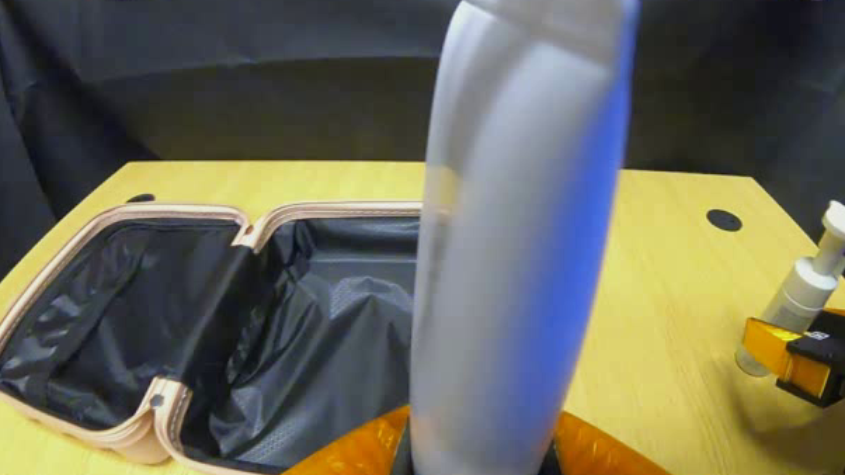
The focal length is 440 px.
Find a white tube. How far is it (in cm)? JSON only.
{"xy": [538, 51], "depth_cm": 6.3}
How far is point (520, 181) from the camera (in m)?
0.068
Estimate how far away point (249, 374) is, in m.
0.282
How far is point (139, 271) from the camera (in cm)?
32.1
